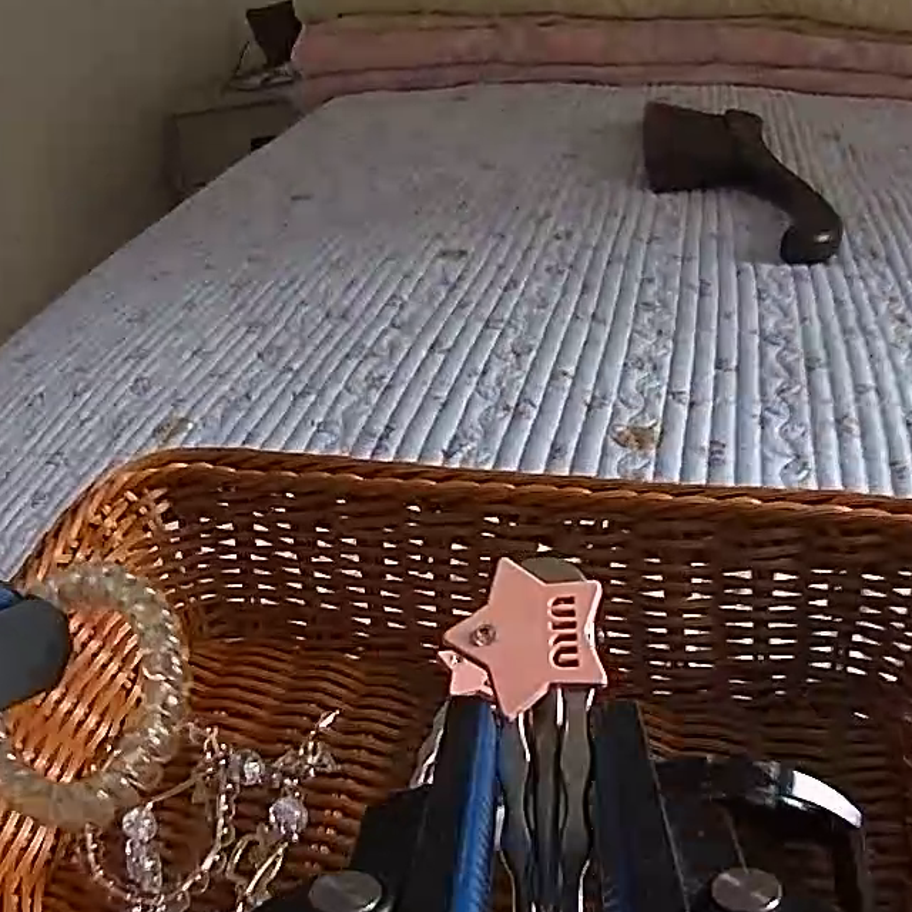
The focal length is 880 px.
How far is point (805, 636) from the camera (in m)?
0.24
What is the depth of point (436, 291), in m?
0.49
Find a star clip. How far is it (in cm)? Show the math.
Location: (542, 643)
Edge pixels: (444, 641), (596, 631)
Span in the image = √((596 - 444)² + (641 - 631)²) = 152 px
Actual span ≈ 2.2 cm
Depth = focal length · actual span / span in the image = 880 · 2.2 / 152 = 12.7 cm
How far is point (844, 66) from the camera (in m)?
0.84
